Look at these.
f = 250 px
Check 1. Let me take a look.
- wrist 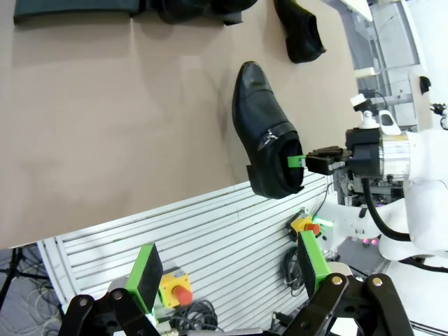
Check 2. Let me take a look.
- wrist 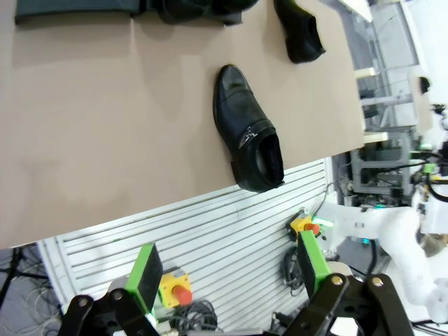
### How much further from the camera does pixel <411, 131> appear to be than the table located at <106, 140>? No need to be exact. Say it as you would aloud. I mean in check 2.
one thousand six hundred twenty-two millimetres

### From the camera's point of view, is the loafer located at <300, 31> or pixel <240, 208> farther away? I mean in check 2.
pixel <240, 208>

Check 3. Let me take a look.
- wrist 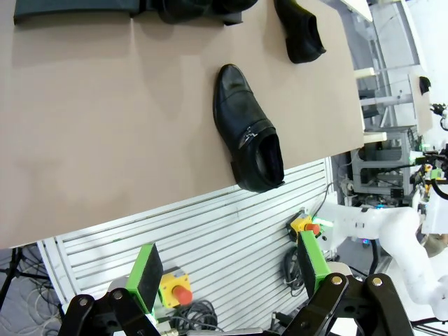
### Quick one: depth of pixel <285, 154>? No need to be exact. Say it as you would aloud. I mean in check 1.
four hundred sixty-seven millimetres

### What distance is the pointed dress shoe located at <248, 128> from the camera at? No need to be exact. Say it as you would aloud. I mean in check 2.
four hundred eighty-one millimetres

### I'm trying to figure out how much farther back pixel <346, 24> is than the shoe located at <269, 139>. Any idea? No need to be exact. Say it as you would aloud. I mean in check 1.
two thousand three hundred twenty-four millimetres

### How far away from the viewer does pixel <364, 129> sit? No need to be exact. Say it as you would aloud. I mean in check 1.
three hundred eighty-five millimetres

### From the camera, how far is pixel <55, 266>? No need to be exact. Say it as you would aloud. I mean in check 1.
four hundred forty millimetres

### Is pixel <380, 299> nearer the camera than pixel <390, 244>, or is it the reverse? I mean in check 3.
pixel <380, 299>

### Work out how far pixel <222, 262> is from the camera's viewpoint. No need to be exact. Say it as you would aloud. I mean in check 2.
seven hundred five millimetres

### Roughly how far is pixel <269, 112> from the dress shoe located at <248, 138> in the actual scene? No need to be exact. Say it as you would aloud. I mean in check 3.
one hundred sixty-nine millimetres

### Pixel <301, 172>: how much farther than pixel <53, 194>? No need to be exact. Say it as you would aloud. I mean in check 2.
five hundred sixty-seven millimetres

